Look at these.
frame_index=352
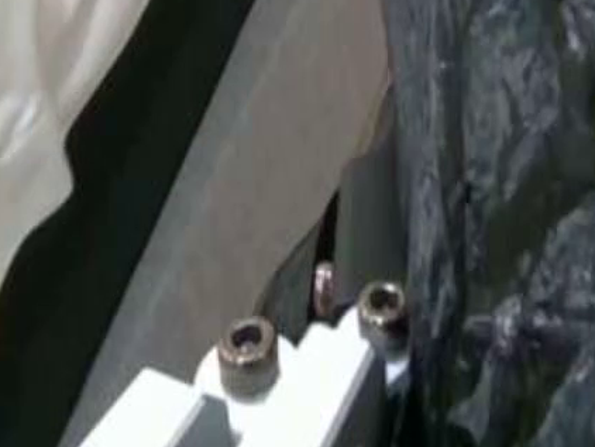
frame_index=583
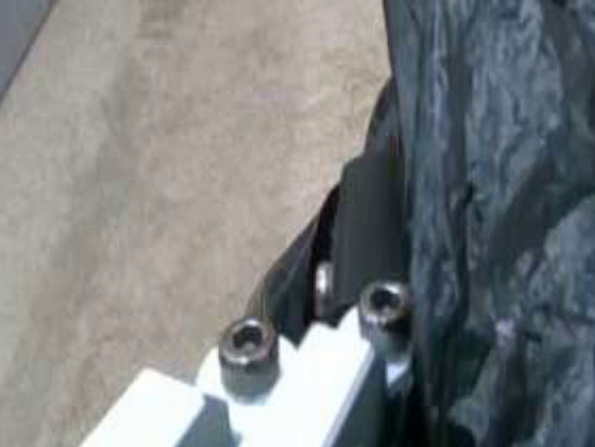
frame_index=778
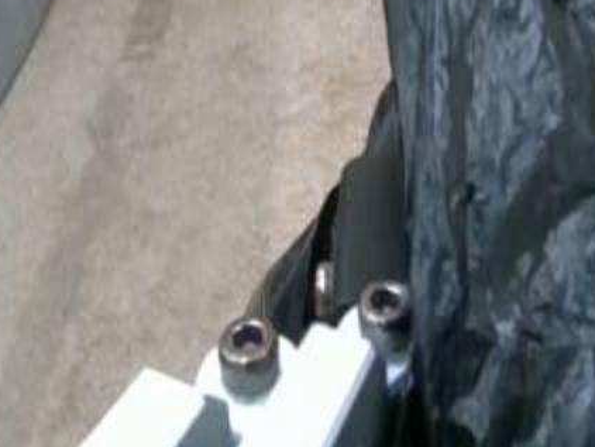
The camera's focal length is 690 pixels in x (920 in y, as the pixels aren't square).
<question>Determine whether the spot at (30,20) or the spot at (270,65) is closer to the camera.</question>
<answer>The spot at (270,65).</answer>
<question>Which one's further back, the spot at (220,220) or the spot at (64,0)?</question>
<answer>The spot at (64,0).</answer>
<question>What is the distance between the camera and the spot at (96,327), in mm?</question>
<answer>595 millimeters.</answer>
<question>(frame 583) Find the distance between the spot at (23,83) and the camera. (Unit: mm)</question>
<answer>797 millimeters.</answer>
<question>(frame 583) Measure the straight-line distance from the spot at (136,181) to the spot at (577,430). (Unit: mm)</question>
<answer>626 millimeters.</answer>
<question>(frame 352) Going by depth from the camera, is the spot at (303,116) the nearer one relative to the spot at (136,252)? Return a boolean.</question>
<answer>False</answer>
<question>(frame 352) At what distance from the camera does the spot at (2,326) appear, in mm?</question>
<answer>370 millimeters.</answer>
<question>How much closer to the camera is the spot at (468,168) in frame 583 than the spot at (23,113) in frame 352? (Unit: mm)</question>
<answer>203 millimeters.</answer>
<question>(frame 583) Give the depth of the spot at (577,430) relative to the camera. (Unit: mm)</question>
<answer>80 millimeters.</answer>
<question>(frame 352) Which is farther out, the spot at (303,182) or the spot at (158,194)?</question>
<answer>The spot at (303,182).</answer>
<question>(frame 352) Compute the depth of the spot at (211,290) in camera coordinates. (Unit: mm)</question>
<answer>506 millimeters.</answer>
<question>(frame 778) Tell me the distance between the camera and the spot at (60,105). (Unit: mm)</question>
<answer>805 millimeters.</answer>
